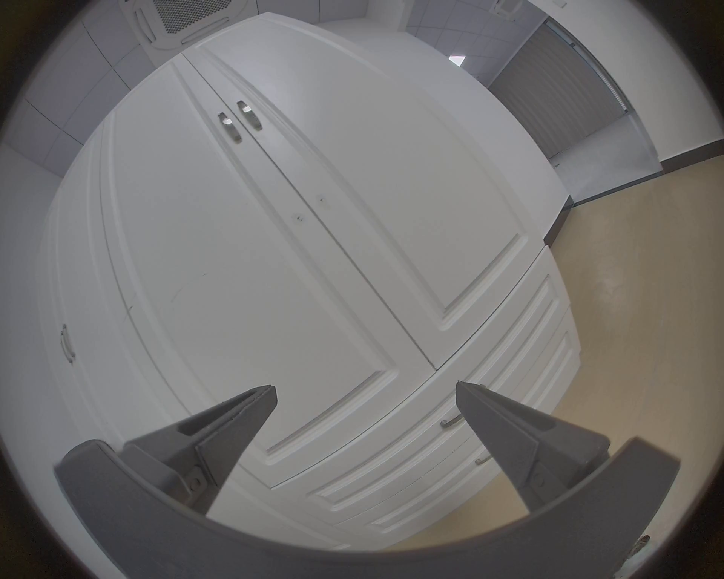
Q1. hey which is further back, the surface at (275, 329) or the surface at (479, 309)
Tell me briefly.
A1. Farther: the surface at (479, 309)

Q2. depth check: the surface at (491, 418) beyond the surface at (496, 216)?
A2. No

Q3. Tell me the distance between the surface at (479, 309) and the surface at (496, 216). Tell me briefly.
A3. ~192 millimetres

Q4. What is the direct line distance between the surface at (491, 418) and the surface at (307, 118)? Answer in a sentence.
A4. The distance is about 468 millimetres.

